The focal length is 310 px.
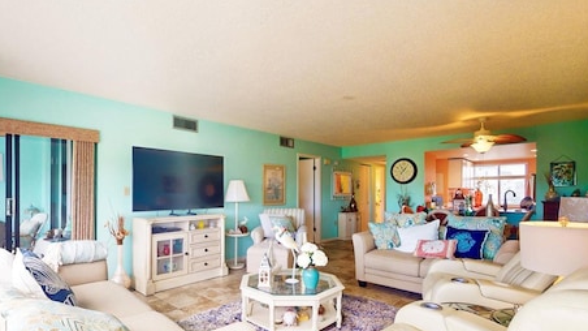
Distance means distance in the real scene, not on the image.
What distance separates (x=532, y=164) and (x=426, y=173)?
1.96m

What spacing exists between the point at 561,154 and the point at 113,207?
6618mm

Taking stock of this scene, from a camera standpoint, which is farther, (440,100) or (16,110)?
(440,100)

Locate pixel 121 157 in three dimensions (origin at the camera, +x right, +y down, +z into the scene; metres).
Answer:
(-2.15, -0.10, 3.74)

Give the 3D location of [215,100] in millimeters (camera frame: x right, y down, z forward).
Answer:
(-971, -764, 3785)

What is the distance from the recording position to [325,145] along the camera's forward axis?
23.6 ft

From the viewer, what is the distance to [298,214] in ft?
17.6

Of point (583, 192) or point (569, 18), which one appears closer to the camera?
point (569, 18)

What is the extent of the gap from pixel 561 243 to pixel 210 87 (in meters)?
3.03

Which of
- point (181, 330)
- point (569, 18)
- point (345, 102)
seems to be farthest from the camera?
point (345, 102)

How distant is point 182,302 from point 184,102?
2.33 metres

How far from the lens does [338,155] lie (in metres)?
7.57

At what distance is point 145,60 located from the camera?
2626 mm

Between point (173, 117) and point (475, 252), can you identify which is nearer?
point (475, 252)

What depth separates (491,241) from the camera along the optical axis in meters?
3.43

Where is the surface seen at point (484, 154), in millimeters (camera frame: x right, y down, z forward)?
(3719, -184, 6539)

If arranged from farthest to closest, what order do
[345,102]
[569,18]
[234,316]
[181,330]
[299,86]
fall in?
[345,102]
[299,86]
[234,316]
[569,18]
[181,330]

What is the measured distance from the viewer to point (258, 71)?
291 cm

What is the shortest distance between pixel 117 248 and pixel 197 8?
2940 millimetres

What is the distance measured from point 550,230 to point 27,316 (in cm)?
225

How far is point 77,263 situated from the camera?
236cm

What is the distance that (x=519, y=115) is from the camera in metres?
4.67

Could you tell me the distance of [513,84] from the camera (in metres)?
3.37
